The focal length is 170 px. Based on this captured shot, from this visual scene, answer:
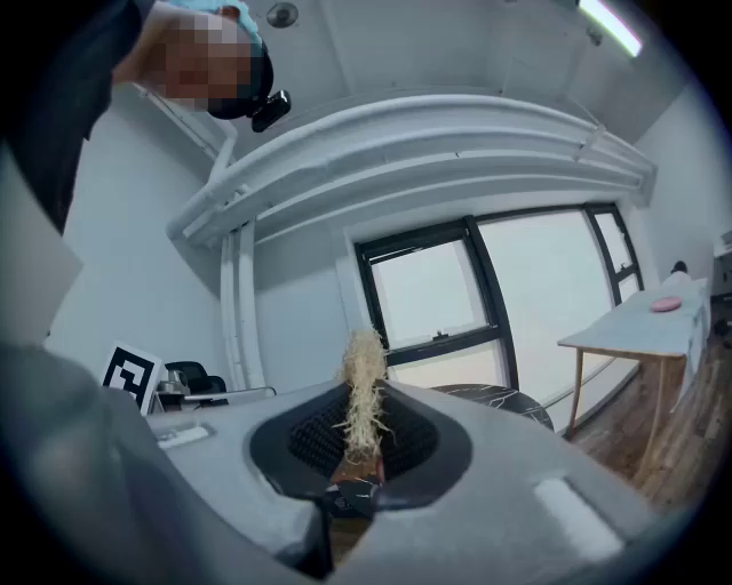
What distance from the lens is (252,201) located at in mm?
832

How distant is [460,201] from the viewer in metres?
0.971

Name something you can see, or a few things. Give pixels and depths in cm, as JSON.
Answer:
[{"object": "sponge", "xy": [364, 393], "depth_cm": 9.1}]

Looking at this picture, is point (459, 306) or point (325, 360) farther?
point (459, 306)

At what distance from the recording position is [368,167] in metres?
0.810

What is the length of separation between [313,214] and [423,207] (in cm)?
73.4

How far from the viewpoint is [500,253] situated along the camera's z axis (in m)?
1.153

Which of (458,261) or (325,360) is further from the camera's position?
(458,261)

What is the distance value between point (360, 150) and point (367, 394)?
102.1 centimetres

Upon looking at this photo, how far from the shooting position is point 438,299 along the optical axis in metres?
1.241

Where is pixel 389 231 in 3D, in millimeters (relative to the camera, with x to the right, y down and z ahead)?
(170, -459, 1230)

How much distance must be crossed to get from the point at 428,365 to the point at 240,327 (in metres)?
1.255

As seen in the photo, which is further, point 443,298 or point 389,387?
point 443,298

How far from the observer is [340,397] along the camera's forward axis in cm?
8.3

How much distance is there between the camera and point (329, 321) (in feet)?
3.252

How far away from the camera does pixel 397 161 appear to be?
31.60 inches

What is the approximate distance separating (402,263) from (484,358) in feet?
3.143

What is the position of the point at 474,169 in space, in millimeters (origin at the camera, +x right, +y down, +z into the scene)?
(753, -866, 939)
